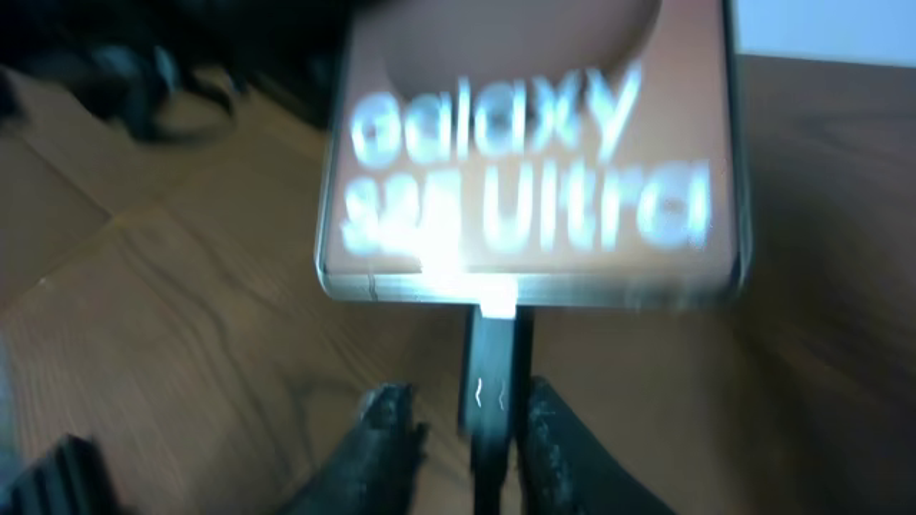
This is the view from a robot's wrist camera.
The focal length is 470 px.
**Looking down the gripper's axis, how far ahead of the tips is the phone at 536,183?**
0.6 cm

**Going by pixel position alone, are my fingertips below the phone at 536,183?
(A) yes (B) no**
(A) yes

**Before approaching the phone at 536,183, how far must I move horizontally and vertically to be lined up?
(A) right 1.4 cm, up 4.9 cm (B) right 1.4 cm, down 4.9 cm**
(A) right 1.4 cm, up 4.9 cm

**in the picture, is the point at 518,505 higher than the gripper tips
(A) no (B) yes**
(A) no

